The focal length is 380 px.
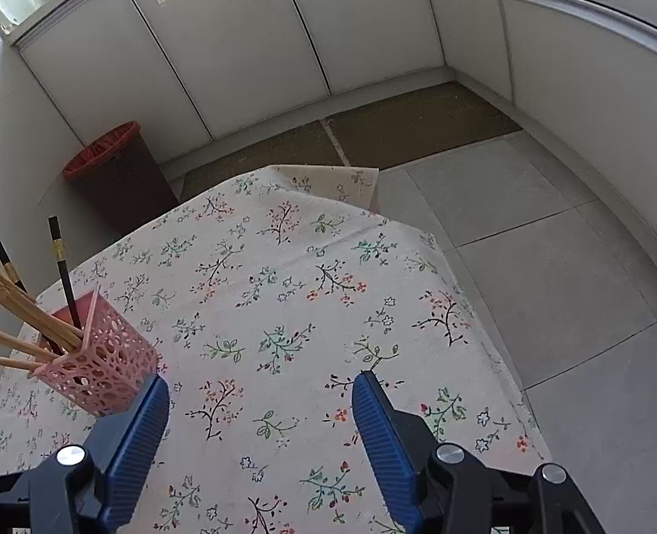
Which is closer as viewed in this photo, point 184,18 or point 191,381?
point 191,381

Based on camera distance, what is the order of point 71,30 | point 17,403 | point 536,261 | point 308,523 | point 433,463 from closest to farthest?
1. point 433,463
2. point 308,523
3. point 17,403
4. point 536,261
5. point 71,30

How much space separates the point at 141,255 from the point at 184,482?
1.029ft

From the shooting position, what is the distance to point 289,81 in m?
1.034

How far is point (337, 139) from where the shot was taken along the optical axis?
104.8cm

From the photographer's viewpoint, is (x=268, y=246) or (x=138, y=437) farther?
(x=268, y=246)

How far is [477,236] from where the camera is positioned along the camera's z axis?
2.209 feet

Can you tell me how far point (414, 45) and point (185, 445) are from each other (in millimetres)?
1184

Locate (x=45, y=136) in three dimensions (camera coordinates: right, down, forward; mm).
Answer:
(-791, -398, 809)

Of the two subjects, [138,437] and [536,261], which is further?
[536,261]

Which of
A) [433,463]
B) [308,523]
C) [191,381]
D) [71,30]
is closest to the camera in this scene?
[433,463]

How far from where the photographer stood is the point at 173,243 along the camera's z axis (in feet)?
1.457

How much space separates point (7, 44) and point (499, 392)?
1.354 metres

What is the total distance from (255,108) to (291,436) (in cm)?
104.4

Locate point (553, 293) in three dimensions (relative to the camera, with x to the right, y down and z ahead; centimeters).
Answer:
(38.0, 3.7, 54.9)

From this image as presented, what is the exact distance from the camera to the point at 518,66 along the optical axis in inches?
26.95

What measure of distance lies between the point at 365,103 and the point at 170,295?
3.182 ft

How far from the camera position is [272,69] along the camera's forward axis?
0.994m

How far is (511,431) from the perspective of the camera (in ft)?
0.687

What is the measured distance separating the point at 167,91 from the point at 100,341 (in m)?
0.964

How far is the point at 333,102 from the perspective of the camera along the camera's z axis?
1.117 meters

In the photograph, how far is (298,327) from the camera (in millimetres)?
317

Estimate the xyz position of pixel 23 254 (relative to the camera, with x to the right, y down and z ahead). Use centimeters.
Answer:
(-69.0, -4.0, 65.3)
